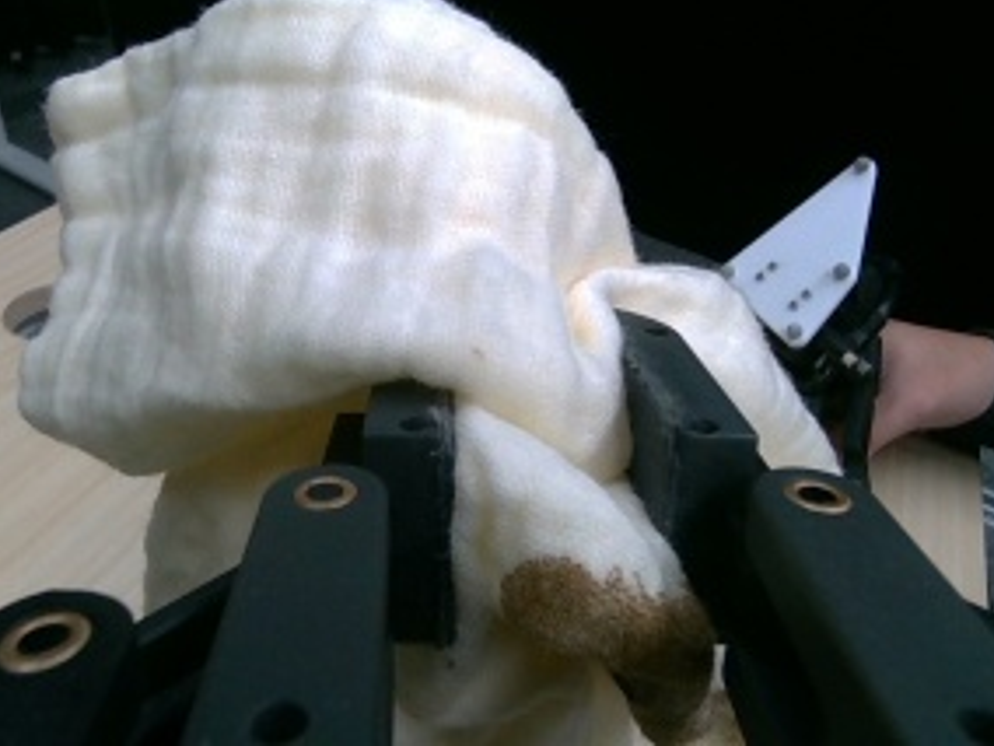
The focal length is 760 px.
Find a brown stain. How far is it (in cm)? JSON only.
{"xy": [596, 618], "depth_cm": 7.4}
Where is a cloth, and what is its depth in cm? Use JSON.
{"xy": [341, 204], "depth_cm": 9.4}
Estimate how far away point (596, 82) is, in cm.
59.9
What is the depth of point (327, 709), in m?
0.05
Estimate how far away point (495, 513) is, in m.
0.08
